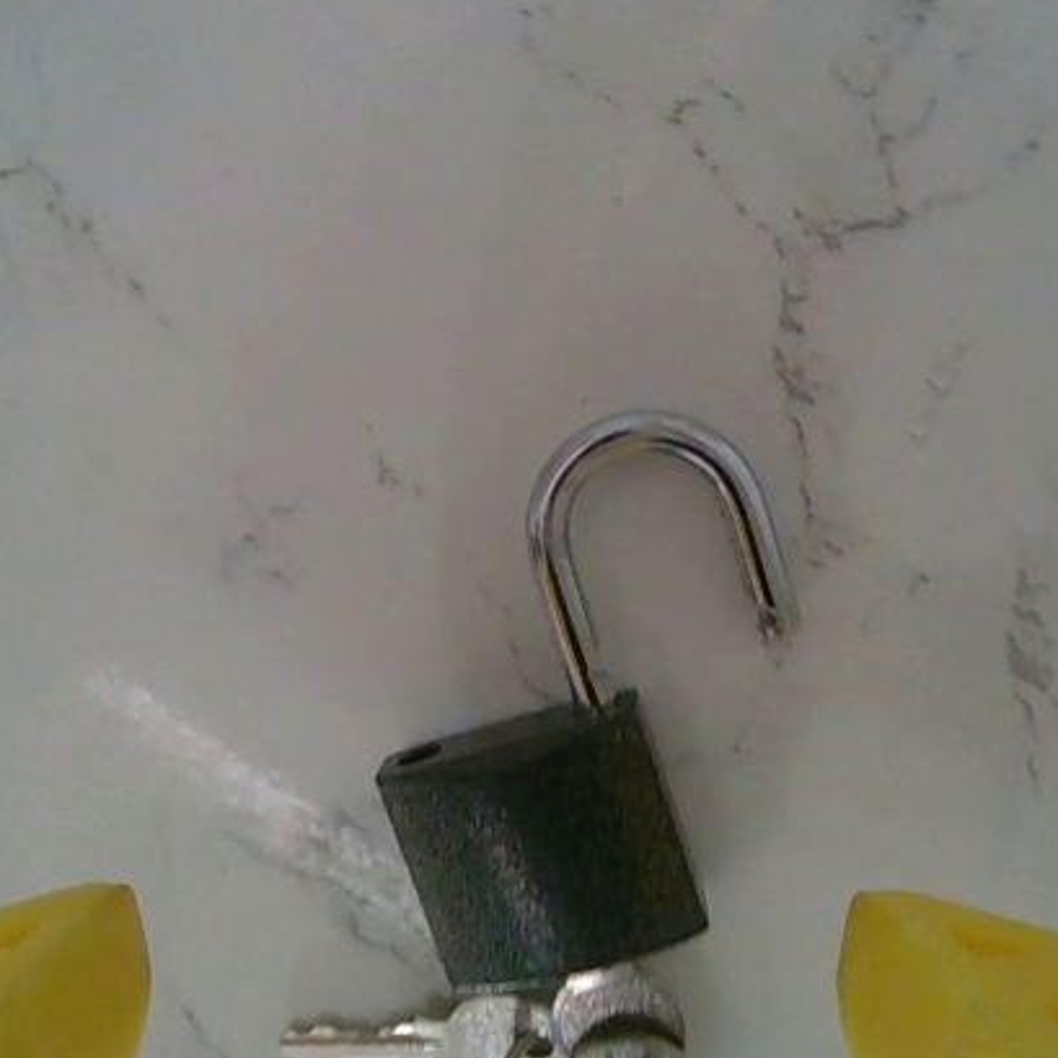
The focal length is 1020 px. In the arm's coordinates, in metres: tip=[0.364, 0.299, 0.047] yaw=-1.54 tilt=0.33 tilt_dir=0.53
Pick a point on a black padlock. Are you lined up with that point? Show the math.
Black padlock: pixel (544, 839)
Spot straight below the gripper: (522, 846)
Error right in the picture ≈ 0.002 m
Error up in the picture ≈ 0.001 m
Picture right, in the arm's axes = (cos(yaw), sin(yaw)) = (cos(-1.54), sin(-1.54)) = (0.031, -1.000)
Picture up, in the arm's axes = (-sin(yaw), cos(yaw)) = (1.000, 0.031)
Move = error right * picture right + error up * picture up = 0.002 * (0.031, -1.000) + 0.001 * (1.000, 0.031) = (0.001, -0.002) m
New position = tip + move = (0.364, 0.299) + (0.001, -0.002) = (0.365, 0.297) m
Distance to move = sqrt(0.001^2 + (-0.002)^2) = 0.002 m
Lined up (within 0.02 m)? 0.002 < 0.02, so yes
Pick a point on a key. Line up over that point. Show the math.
Key: pixel (363, 1038)
Spot straight below the gripper: (522, 846)
Error right in the picture ≈ -0.023 m
Error up in the picture ≈ -0.035 m
Picture right, in the arm's axes = (cos(yaw), sin(yaw)) = (cos(-1.54), sin(-1.54)) = (0.031, -1.000)
Picture up, in the arm's axes = (-sin(yaw), cos(yaw)) = (1.000, 0.031)
Move = error right * picture right + error up * picture up = -0.023 * (0.031, -1.000) + (-0.035) * (1.000, 0.031) = (-0.036, 0.022) m
New position = tip + move = (0.364, 0.299) + (-0.036, 0.022) = (0.328, 0.321) m
Distance to move = sqrt((-0.036)^2 + 0.022^2) = 0.042 m
Lined up before moving (within 0.02 m)? 0.042 >= 0.02, so no
